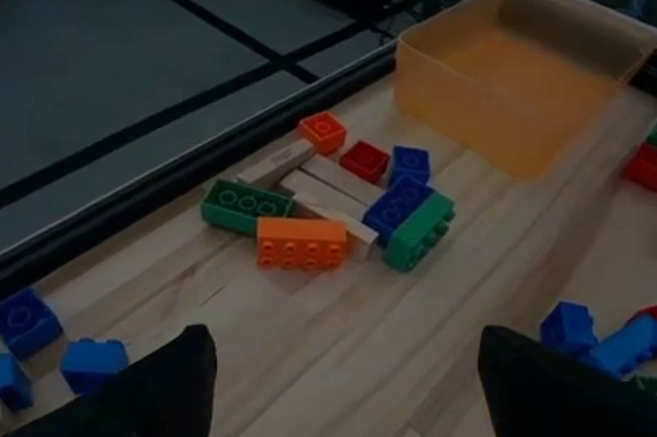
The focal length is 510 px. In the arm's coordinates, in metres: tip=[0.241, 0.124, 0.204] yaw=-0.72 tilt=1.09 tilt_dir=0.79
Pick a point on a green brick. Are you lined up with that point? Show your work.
Green brick: pixel (236, 203)
Going straight down, the gripper lands: below the image
Error right in the image ≈ -0.046 m
Error up in the image ≈ 0.242 m
Image right, in the arm's axes = (cos(yaw), sin(yaw)) = (cos(-0.72), sin(-0.72)) = (0.752, -0.659)
Image up, in the arm's axes = (-sin(yaw), cos(yaw)) = (0.659, 0.752)
Move = error right × image right + error up × image up = -0.046 × (0.752, -0.659) + 0.242 × (0.659, 0.752) = (0.125, 0.212) m
Goal = tip + move = (0.241, 0.124) + (0.125, 0.212) = (0.366, 0.336) m
Distance to move = √(0.125² + 0.212²) = 0.246 m
Lined up (within 0.02 m)? 0.246 ≥ 0.02, so no
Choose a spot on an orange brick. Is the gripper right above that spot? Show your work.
Orange brick: pixel (303, 244)
Going straight down, the gripper lands: below the image
Error right in the image ≈ 0.006 m
Error up in the image ≈ 0.199 m
Image right, in the arm's axes = (cos(yaw), sin(yaw)) = (cos(-0.72), sin(-0.72)) = (0.752, -0.659)
Image up, in the arm's axes = (-sin(yaw), cos(yaw)) = (0.659, 0.752)
Move = error right × image right + error up × image up = 0.006 × (0.752, -0.659) + 0.199 × (0.659, 0.752) = (0.136, 0.146) m
Goal = tip + move = (0.241, 0.124) + (0.136, 0.146) = (0.377, 0.270) m
Distance to move = √(0.136² + 0.146²) = 0.200 m
Lined up (within 0.02 m)? 0.200 ≥ 0.02, so no
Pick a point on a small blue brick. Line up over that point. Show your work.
Small blue brick: pixel (95, 361)
Going straight down, the gripper lands: below the image
Error right in the image ≈ -0.111 m
Error up in the image ≈ 0.095 m
Image right, in the arm's axes = (cos(yaw), sin(yaw)) = (cos(-0.72), sin(-0.72)) = (0.752, -0.659)
Image up, in the arm's axes = (-sin(yaw), cos(yaw)) = (0.659, 0.752)
Move = error right × image right + error up × image up = -0.111 × (0.752, -0.659) + 0.095 × (0.659, 0.752) = (-0.021, 0.145) m
Goal = tip + move = (0.241, 0.124) + (-0.021, 0.145) = (0.220, 0.269) m
Distance to move = √((-0.021)² + 0.145²) = 0.147 m
Lined up before the move (within 0.02 m)? 0.147 ≥ 0.02, so no
